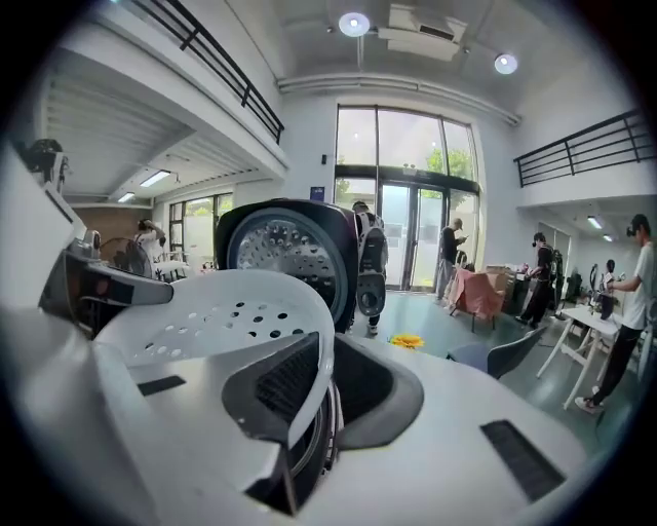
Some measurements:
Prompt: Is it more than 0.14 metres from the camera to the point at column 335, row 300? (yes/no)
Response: yes

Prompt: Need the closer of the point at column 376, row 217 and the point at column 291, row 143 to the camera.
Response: The closer one is the point at column 376, row 217.

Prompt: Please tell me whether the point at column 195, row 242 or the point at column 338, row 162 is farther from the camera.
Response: I'd go with the point at column 195, row 242.

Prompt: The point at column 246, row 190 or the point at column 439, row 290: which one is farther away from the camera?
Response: the point at column 246, row 190

